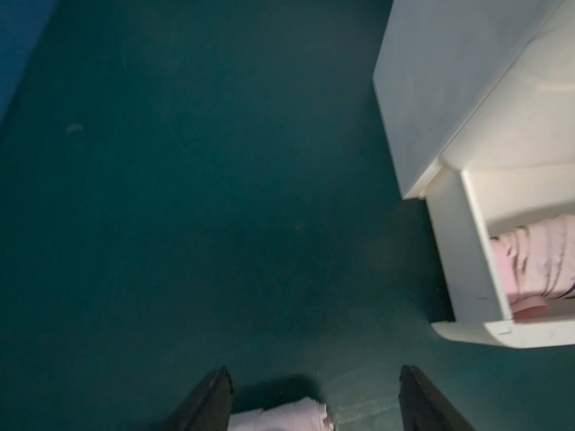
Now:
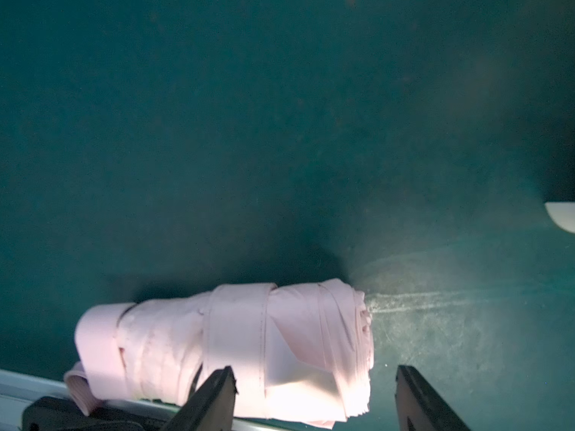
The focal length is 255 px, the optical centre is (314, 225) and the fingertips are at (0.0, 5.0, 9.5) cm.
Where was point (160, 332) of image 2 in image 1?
out of view
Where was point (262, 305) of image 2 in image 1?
[255, 426]
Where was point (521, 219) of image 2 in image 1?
[420, 335]
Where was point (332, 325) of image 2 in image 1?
out of view
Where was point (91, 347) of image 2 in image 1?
out of view
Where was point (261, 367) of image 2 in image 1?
out of view
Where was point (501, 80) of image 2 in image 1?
[385, 257]
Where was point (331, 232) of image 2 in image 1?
[300, 362]
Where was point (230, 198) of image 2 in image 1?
[229, 347]
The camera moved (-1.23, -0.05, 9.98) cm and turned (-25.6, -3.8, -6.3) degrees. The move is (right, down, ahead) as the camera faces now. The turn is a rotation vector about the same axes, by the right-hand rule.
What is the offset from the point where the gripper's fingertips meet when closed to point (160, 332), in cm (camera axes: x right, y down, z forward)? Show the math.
In image 1: out of view, so can't triangulate
Depth: about 13.0 cm
Right of the camera: about -7.9 cm
Down from the camera: about 5.1 cm
From the fingertips = (right, down, depth) - fingertips = (-7.9, 5.1, 13.0) - (0.0, 5.0, 9.5) = (-7.9, 0.1, 3.5) cm
If I closed now, would that point be between the fingertips? no
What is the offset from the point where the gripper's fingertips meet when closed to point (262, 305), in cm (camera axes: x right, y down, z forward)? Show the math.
In image 1: (255, 426)
Lens distortion: small, but non-square pixels can throw off triangulation
Depth: about 12.4 cm
Right of the camera: about -2.5 cm
Down from the camera: about 3.6 cm
From the fingertips = (right, down, depth) - fingertips = (-2.5, 3.6, 12.4) - (0.0, 5.0, 9.5) = (-2.5, -1.4, 2.9) cm
If I closed now, would that point be between the fingertips? no
